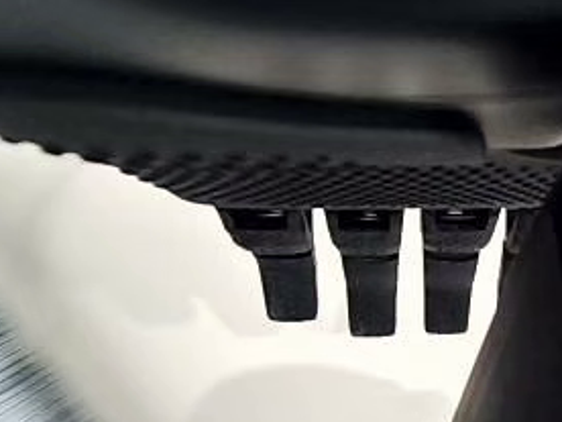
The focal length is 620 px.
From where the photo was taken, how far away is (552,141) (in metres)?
0.067

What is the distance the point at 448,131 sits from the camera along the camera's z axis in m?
0.064

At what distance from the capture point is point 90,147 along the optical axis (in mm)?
76

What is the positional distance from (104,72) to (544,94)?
4.2cm

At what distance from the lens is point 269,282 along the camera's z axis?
0.505 feet

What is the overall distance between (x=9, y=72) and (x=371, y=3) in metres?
0.036

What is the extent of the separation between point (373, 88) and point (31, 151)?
11.96 inches

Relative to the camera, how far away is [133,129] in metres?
0.071

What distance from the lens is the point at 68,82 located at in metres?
0.067

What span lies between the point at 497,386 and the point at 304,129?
0.123 ft

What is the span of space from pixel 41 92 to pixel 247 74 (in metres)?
0.020

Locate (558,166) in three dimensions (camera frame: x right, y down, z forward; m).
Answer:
(0.037, -0.006, 0.078)

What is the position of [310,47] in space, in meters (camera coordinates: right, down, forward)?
(0.003, -0.014, 0.058)

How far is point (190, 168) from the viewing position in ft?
0.273

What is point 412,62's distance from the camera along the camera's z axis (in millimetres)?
56

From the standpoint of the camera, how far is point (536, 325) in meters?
0.064

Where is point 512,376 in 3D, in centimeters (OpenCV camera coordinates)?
(2.6, 1.9, 6.7)
